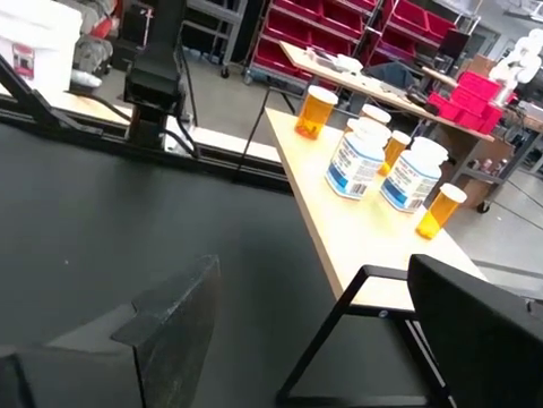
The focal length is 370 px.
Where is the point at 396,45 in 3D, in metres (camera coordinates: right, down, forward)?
(1.471, -1.855, 4.256)

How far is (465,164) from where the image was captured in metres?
3.195

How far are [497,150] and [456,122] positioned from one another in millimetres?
797

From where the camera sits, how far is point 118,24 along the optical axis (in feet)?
10.705

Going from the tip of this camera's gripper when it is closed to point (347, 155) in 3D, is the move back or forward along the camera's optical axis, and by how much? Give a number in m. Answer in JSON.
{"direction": "forward", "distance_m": 0.293}

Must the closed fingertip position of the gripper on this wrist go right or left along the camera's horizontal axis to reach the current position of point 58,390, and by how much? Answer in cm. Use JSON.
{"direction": "left", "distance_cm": 3.6}

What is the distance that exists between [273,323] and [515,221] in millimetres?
4189

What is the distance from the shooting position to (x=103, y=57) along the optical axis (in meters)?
2.749

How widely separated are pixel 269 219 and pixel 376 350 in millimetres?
255

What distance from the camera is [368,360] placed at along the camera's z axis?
16.91 inches

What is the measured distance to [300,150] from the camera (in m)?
0.488

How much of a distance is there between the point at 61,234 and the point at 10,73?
0.266m

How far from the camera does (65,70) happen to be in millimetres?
2110

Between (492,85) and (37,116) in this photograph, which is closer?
(37,116)

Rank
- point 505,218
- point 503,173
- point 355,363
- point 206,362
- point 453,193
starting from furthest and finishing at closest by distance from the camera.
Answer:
point 505,218
point 503,173
point 355,363
point 453,193
point 206,362

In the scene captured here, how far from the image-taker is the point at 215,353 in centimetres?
36.8

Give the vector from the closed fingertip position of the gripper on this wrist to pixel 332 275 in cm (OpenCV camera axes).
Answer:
(3.7, 4.0, 19.1)

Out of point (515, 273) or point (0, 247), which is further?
point (515, 273)

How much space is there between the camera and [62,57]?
205.1cm

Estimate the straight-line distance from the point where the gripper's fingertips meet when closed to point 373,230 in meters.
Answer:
0.288

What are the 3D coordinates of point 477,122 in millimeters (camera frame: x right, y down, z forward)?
(1596, -625, 2781)

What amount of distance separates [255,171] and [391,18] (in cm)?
420.8

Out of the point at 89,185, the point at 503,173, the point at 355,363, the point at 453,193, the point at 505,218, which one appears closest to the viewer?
the point at 453,193

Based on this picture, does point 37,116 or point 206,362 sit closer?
point 206,362

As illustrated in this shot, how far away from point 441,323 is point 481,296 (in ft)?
0.052

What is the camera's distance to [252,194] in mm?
643

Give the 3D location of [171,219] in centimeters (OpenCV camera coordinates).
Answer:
(-13.9, 2.1, 51.0)
